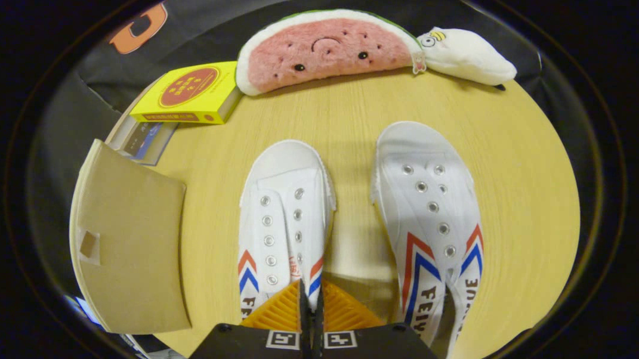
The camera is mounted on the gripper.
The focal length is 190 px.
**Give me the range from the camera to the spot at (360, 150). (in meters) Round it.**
0.21 m

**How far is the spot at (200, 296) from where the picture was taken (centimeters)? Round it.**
17 cm

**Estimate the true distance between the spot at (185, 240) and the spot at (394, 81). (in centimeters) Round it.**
41 cm

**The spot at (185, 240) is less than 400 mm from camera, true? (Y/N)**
Y

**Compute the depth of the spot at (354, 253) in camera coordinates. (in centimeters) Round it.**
16 cm

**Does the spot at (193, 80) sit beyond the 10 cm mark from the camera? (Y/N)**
Y

